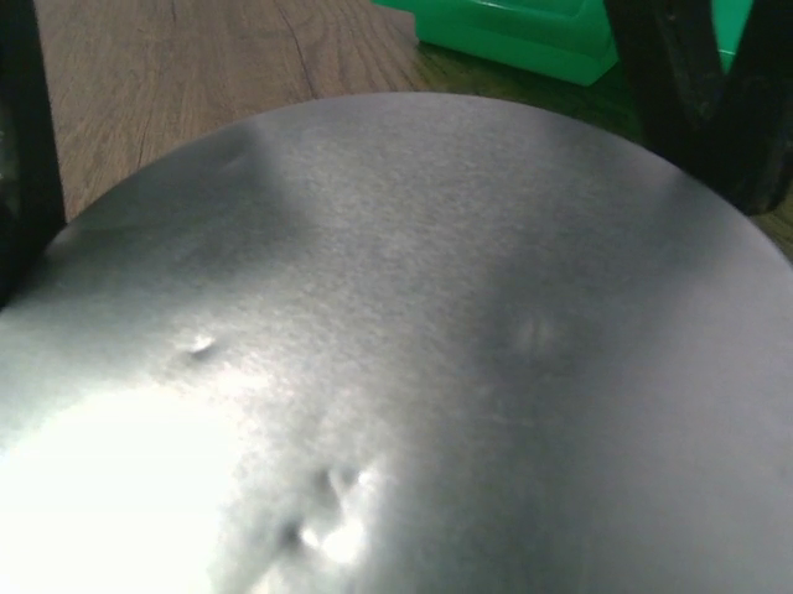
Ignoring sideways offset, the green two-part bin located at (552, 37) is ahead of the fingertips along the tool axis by 6.1 inches.
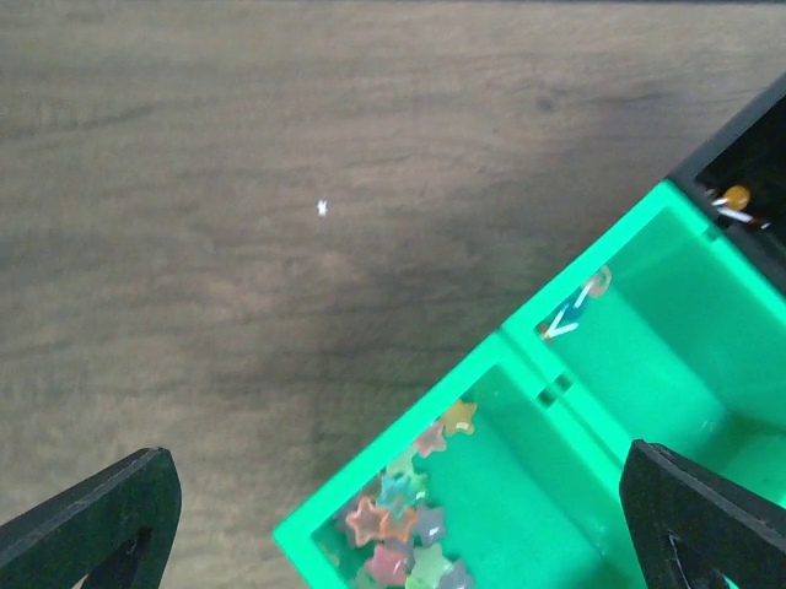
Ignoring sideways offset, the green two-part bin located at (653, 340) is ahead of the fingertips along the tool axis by 7.3 inches.
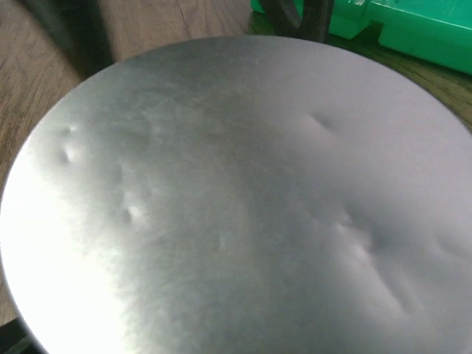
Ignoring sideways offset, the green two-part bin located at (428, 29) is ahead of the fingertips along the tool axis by 4.8 inches.
